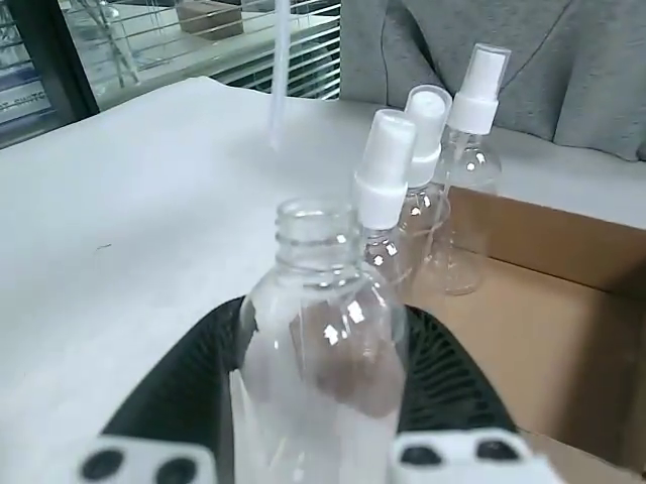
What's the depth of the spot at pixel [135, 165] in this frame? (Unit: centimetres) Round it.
Roughly 47 cm.
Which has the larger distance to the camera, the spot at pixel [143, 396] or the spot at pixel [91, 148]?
The spot at pixel [91, 148].
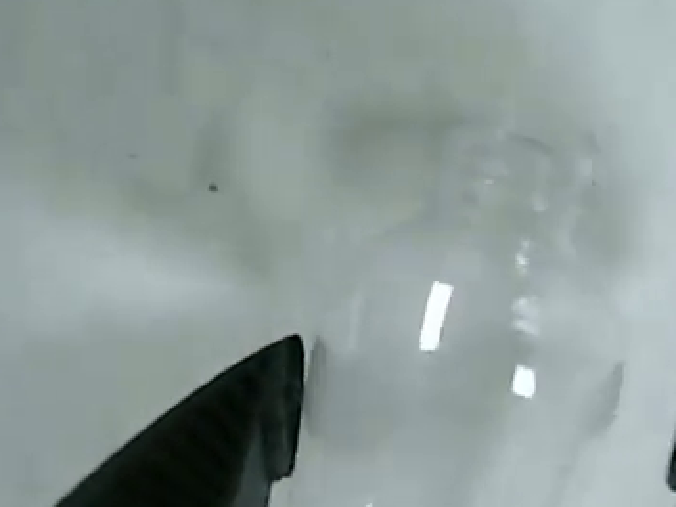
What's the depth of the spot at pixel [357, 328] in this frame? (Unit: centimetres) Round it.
Roughly 14 cm.
